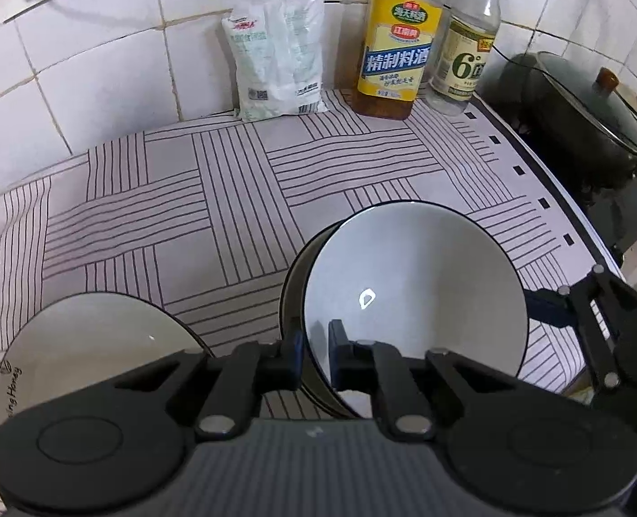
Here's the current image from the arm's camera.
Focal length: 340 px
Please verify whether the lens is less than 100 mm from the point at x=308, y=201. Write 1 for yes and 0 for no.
0
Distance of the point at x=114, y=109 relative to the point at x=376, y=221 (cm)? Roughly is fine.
33
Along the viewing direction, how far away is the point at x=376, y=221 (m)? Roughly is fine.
0.18
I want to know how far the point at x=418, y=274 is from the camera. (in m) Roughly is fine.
0.19
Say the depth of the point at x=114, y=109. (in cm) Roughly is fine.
30
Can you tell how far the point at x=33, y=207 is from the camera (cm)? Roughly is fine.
28
